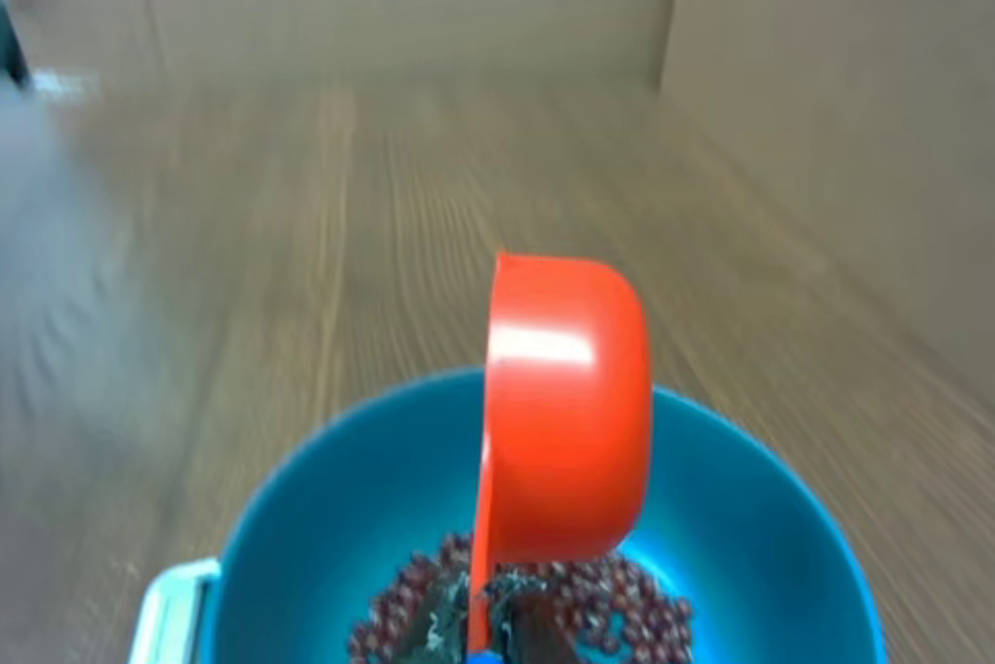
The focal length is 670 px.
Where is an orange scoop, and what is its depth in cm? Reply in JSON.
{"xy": [565, 437], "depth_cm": 10.9}
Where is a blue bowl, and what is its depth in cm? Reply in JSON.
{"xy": [365, 499], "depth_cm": 23.0}
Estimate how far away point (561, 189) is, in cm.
61.4
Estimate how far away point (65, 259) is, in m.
0.49
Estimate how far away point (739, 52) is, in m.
0.65
